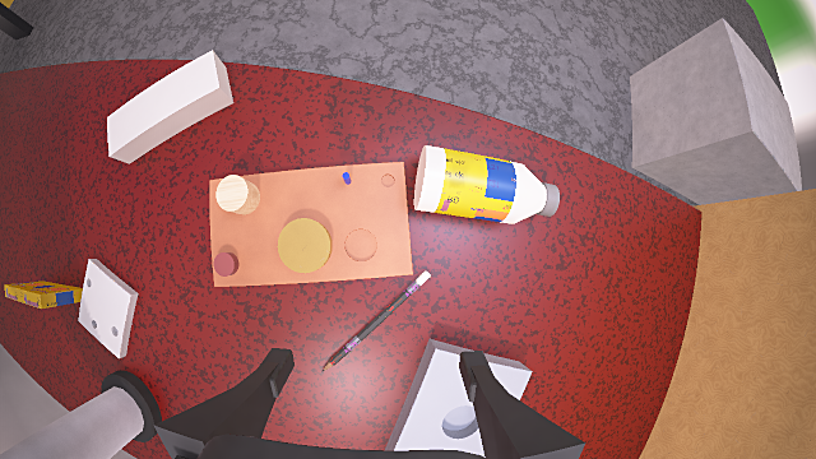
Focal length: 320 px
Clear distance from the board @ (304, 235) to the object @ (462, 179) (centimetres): 0.6
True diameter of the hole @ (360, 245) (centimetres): 2.8
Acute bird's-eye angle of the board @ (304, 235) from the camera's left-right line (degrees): 5
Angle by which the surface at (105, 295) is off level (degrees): 0
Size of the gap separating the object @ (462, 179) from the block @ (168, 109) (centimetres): 19.7
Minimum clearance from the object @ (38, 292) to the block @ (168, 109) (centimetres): 16.6
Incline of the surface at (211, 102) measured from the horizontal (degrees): 90
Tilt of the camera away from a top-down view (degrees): 7
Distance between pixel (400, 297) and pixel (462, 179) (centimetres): 11.5
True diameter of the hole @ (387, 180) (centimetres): 1.2
